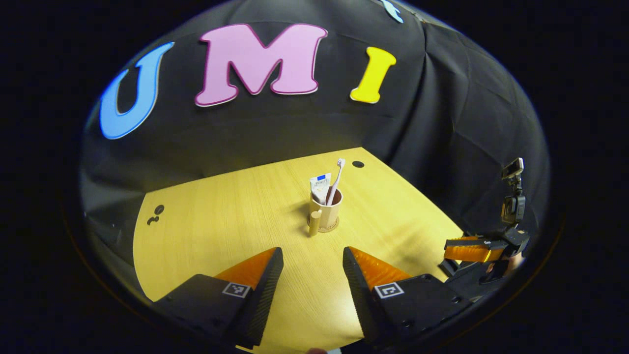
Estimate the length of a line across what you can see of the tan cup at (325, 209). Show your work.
True size ≈ 7.0 cm
Edges: (309, 208), (338, 211)
Size in pixels = √((338 - 309)² + (211 - 208)²) = 29 px
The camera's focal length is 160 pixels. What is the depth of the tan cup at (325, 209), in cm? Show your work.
Depth = focal length × true size / size in pixels = 160 × 7.0 / 29 = 38.6 cm
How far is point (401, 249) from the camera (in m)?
0.351
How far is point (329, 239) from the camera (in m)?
0.384
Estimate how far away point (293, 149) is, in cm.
60.8
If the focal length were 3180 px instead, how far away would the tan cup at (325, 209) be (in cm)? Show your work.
Depth = focal length × true size / size in pixels = 3180 × 7.0 / 29 = 767.6 cm
